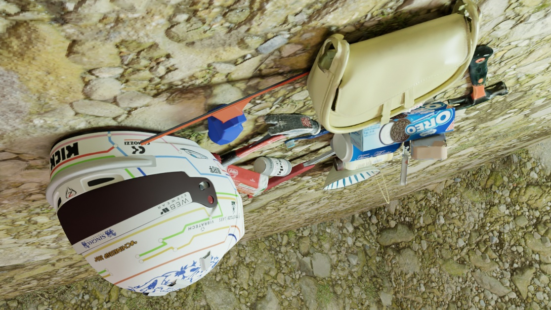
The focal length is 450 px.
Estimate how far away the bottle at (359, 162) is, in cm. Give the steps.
Opposite edges: (333, 164), (391, 159)
Real size parallel to the image plane: about 16.1 cm
Size in pixels = sqrt((391 - 333)^2 + (164 - 159)^2) = 58 px
Distance from the camera = focal length * real size / size in pixels = 450 * 16.1 / 58 = 124.9 cm
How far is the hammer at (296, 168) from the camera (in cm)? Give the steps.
Opposite edges: (263, 191), (333, 149)
Real size parallel to the image plane: about 20.8 cm
Size in pixels = sqrt((333 - 263)^2 + (191 - 149)^2) = 82 px
Distance from the camera = focal length * real size / size in pixels = 450 * 20.8 / 82 = 114.1 cm
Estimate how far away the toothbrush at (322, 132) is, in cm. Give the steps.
Opposite edges: (285, 145), (325, 129)
Real size parallel to the image plane: about 9.1 cm
Size in pixels = sqrt((325 - 285)^2 + (145 - 129)^2) = 43 px
Distance from the camera = focal length * real size / size in pixels = 450 * 9.1 / 43 = 95.2 cm
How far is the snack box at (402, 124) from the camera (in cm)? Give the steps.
Opposite edges: (350, 137), (454, 113)
Real size parallel to the image plane: about 22.4 cm
Size in pixels = sqrt((454 - 350)^2 + (137 - 113)^2) = 107 px
Distance from the camera = focal length * real size / size in pixels = 450 * 22.4 / 107 = 94.2 cm
